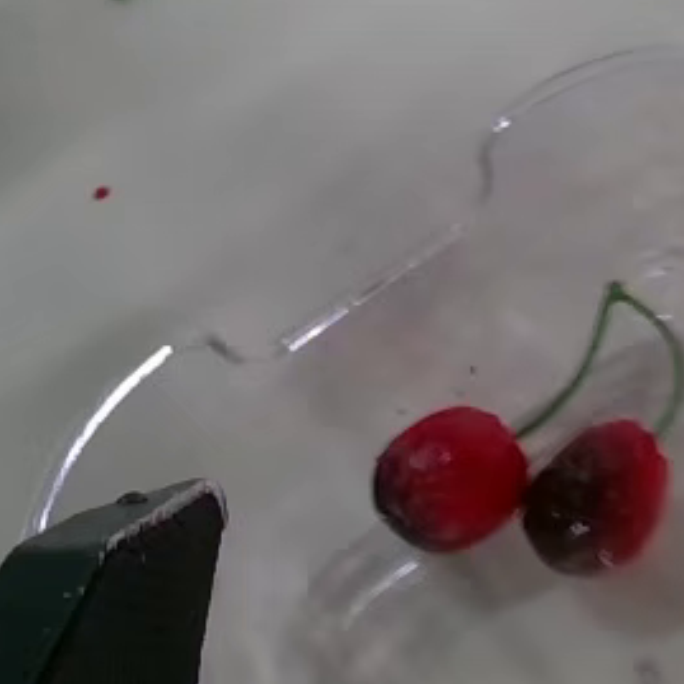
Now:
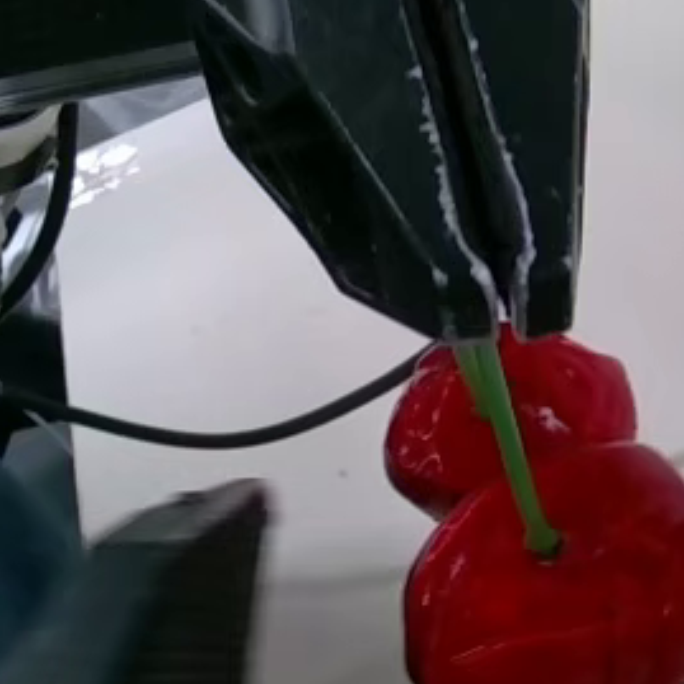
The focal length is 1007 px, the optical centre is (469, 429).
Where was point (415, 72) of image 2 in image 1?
moved
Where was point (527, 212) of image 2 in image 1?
moved
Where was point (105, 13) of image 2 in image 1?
moved
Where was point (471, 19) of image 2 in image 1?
moved
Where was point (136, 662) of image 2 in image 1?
on the gripper
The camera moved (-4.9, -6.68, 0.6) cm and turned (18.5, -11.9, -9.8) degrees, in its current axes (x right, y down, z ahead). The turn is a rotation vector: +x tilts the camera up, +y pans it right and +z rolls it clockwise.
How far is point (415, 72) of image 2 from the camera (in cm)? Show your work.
In image 1: it moved, so can't triangulate
Estimated depth ≈ 7.3 cm
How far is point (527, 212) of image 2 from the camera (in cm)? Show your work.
In image 1: it moved, so can't triangulate
Estimated depth ≈ 7.3 cm
